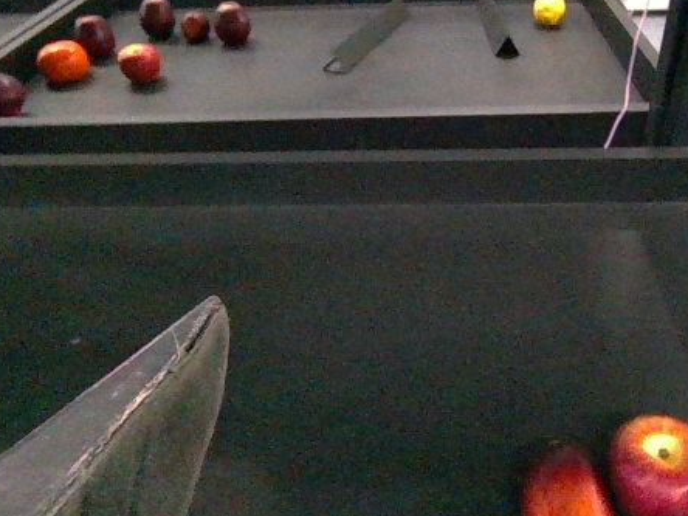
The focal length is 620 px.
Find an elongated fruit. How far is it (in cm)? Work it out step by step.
Position in the image: (569, 510)
Opposite edges: (524, 497), (606, 497)
Span in the image = 606 − 524 = 82 px
Physical span ≈ 5.8 cm
Distance from the camera = focal length × physical span / span in the image = 620 × 5.8 / 82 = 43.9 cm
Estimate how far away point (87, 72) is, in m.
1.145
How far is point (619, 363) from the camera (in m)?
0.578
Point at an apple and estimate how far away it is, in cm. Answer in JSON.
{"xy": [662, 473], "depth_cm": 43.2}
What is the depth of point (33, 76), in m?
1.143
